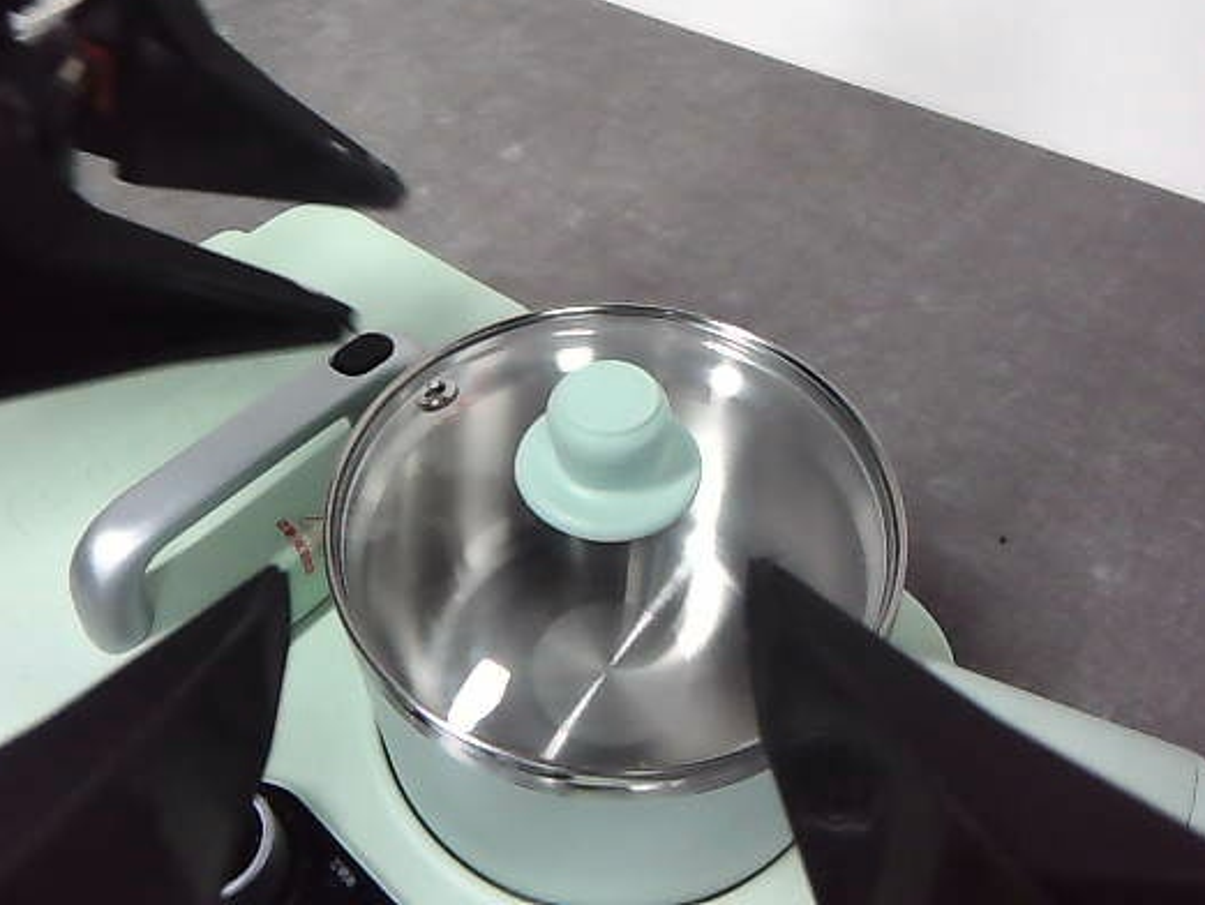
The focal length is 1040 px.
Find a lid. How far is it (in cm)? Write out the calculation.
Location: (559, 495)
Endpoints: (328, 547), (903, 547)
Apparent size = 903 - 328 = 575 px
Actual size: about 15.3 cm
Depth = focal length * actual size / apparent size = 1040 * 15.3 / 575 = 27.7 cm
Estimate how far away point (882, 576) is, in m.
0.27
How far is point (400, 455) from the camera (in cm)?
32.6
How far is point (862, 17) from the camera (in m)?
0.69
